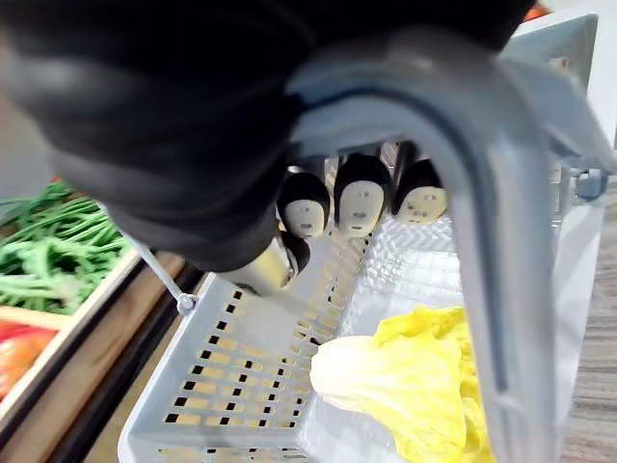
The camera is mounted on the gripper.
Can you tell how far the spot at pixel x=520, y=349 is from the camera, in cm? 6.8
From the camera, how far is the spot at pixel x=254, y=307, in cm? 28.4
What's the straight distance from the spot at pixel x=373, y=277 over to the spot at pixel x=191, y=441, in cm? 26.4
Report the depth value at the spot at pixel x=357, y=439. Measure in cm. 37.3
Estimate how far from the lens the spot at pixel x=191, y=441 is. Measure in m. 0.245
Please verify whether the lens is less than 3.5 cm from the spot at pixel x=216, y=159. No
